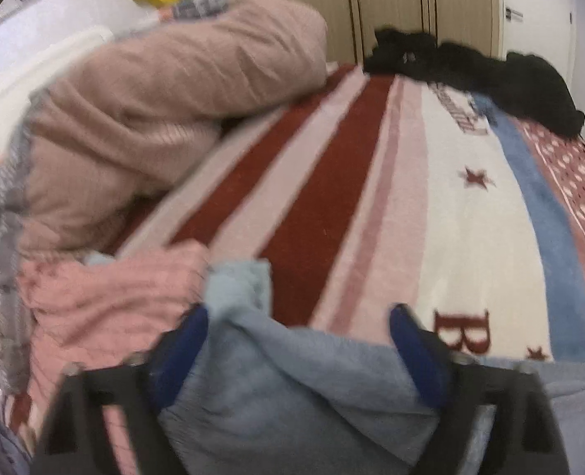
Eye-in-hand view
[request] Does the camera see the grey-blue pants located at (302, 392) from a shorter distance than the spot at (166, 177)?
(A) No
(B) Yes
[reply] (B)
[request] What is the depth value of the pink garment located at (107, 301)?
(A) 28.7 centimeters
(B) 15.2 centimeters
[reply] (B)
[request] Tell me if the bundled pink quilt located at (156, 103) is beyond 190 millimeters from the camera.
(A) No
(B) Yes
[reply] (B)
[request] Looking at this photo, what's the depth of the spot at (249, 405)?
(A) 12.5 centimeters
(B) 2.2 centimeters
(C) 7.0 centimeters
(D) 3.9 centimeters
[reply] (A)
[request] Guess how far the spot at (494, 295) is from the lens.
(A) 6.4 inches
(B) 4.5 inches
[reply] (A)
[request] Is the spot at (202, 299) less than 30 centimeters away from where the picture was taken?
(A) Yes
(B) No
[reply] (A)
